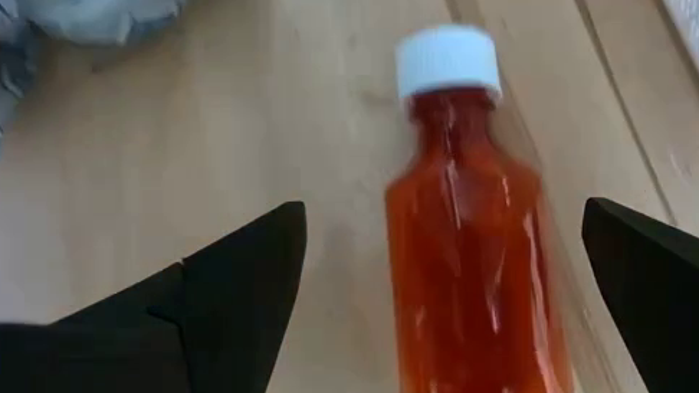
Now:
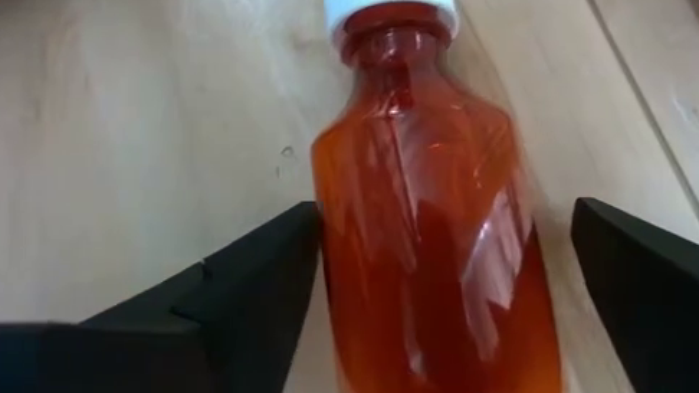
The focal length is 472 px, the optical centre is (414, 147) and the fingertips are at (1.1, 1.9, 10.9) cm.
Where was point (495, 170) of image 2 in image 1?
[524, 218]
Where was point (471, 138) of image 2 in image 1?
[507, 193]
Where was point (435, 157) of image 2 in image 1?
[480, 207]
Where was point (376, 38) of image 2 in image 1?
[438, 109]
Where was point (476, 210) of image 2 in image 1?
[509, 250]
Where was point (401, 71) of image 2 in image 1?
[457, 137]
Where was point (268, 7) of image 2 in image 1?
[345, 66]
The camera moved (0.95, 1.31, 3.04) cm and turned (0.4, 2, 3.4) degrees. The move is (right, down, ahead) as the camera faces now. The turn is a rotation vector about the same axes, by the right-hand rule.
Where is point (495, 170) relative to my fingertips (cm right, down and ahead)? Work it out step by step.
Same point in image 1: (524, 218)
Lens distortion: small
Without the rotation = (524, 218) rotated by (-0.4, -2, -3.4) degrees = (511, 215)
Parallax in y = 215 - 170 = 45 px
Pixels from centre = 215 - 147 = 68 px
Depth = (focal length * move down - pixels from centre * move ahead) / parallax = (472 * 1.31 - 68 * 3.04) / 45 = (618.32 - 206.72) / 45 = 411.6 / 45 = 9.1 cm
Right of the camera = (x - centre x) * depth / focal length = (495 - 414) * 9.1 / 472 = 1.6 cm
Down from the camera = (y - centre y) * depth / focal length = (170 - 147) * 9.1 / 472 = 0.4 cm
From the fingertips = (right, down, depth) - fingertips = (1.6, 0.4, 9.1) - (1.1, 1.9, 10.9) = (0.5, -1.5, -1.8) cm
Between the fingers? no
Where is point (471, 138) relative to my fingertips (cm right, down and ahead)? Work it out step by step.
Same point in image 1: (507, 193)
Lens distortion: small
Without the rotation = (507, 193) rotated by (-0.4, -2, -3.4) degrees = (493, 191)
Parallax in y = 191 - 138 = 53 px
Pixels from centre = 191 - 147 = 44 px
Depth = (focal length * move down - pixels from centre * move ahead) / parallax = (472 * 1.31 - 44 * 3.04) / 53 = (618.32 - 133.76) / 53 = 484.56 / 53 = 9.1 cm
Right of the camera = (x - centre x) * depth / focal length = (471 - 414) * 9.1 / 472 = 1.1 cm
Down from the camera = (y - centre y) * depth / focal length = (138 - 147) * 9.1 / 472 = -0.2 cm
From the fingertips = (right, down, depth) - fingertips = (1.1, -0.2, 9.1) - (1.1, 1.9, 10.9) = (0.0, -2.1, -1.8) cm
Between the fingers? no
